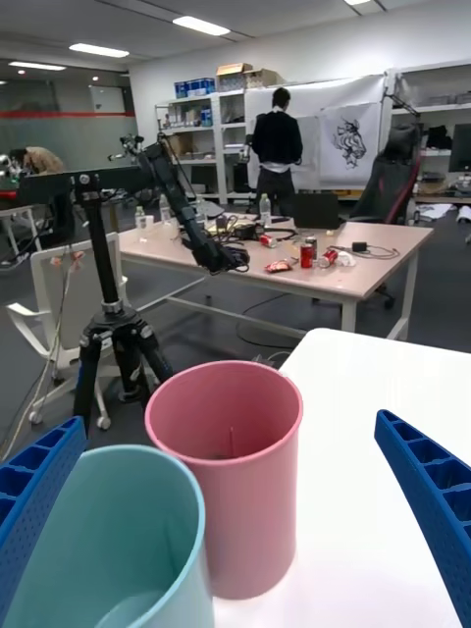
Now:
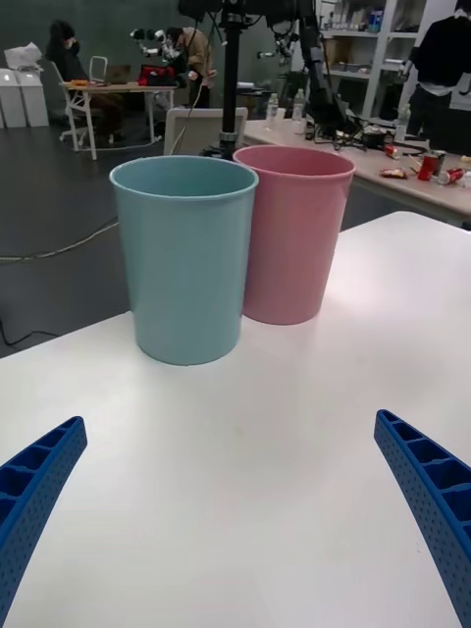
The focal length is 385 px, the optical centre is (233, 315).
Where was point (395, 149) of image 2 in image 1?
[269, 238]
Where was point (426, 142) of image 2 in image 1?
[291, 222]
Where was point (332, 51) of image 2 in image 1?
[176, 144]
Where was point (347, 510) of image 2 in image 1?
out of view
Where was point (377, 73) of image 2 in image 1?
[221, 157]
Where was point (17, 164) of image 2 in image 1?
out of view
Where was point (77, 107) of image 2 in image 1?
out of view
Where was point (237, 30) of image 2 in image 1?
[97, 206]
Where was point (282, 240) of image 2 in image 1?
[244, 522]
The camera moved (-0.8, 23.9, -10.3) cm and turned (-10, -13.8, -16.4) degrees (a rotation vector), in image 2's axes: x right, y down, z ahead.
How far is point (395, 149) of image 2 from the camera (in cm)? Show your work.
Match in image 1: (269, 238)
Lens distortion: small
Without the rotation = (269, 238) rotated by (10, 13.8, 16.4) degrees = (404, 188)
Shift in y = 188 - 149 = 39 px
Pixels from centre = 188 - 315 = -127 px
Depth = (focal length × move down - pixels from centre × move ahead) / shift = (385 × 23.9 - (-127) × (-10.3)) / 39 = (9201.5 - 1308.1) / 39 = 7893.4 / 39 = 202.4 cm
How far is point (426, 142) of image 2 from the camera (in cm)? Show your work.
Match in image 1: (291, 222)
Lens distortion: small
Without the rotation = (291, 222) rotated by (10, 13.8, 16.4) degrees = (436, 175)
Shift in y = 175 - 142 = 33 px
Pixels from centre = 175 - 315 = -140 px
Depth = (focal length × move down - pixels from centre × move ahead) / shift = (385 × 23.9 - (-140) × (-10.3)) / 33 = (9201.5 - 1442) / 33 = 7759.5 / 33 = 235.1 cm
